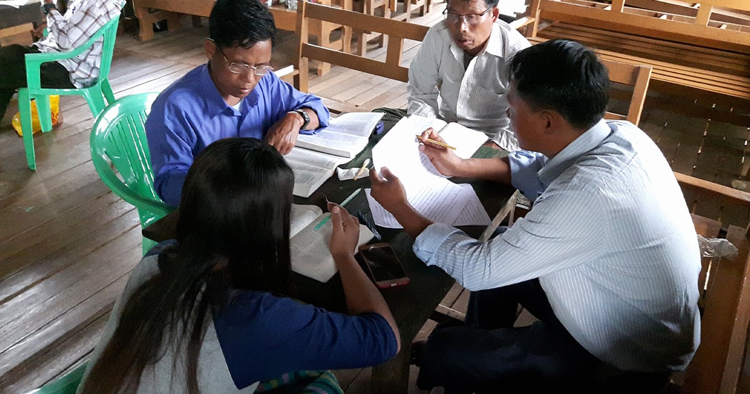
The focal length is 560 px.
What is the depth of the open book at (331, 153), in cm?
159.3
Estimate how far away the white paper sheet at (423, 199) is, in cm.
138.4
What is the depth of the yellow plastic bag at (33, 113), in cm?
332.8
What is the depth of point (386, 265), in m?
1.126
